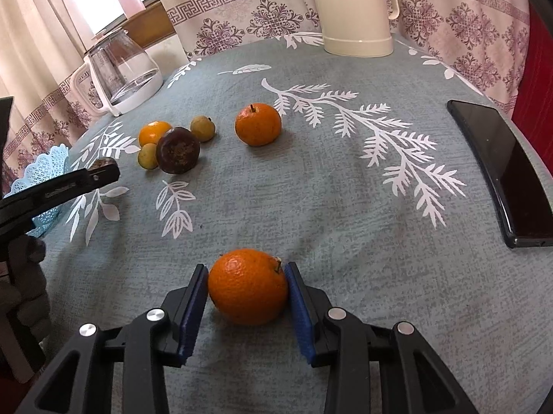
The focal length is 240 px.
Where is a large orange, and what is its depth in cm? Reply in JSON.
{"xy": [247, 282], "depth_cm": 9.4}
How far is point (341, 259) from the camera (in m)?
0.117
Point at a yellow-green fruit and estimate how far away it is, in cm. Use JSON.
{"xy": [202, 127], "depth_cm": 22.4}
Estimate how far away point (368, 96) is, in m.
0.201
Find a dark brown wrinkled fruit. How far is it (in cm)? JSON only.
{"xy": [176, 146], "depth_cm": 19.9}
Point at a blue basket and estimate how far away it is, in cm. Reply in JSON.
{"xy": [49, 165], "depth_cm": 32.1}
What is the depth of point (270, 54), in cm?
36.1
